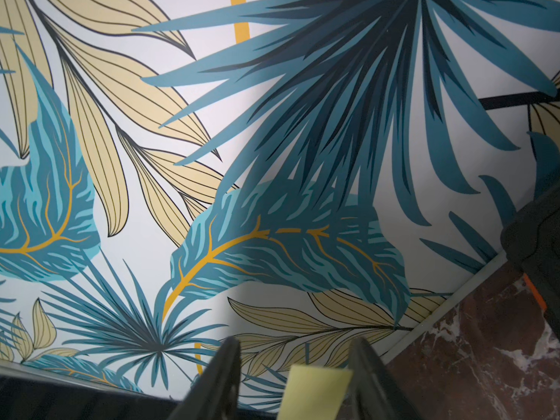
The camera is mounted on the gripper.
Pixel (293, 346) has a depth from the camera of 23.1 in.
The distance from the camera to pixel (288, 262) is 17.4 in.
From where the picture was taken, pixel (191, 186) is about 15.2 in away.
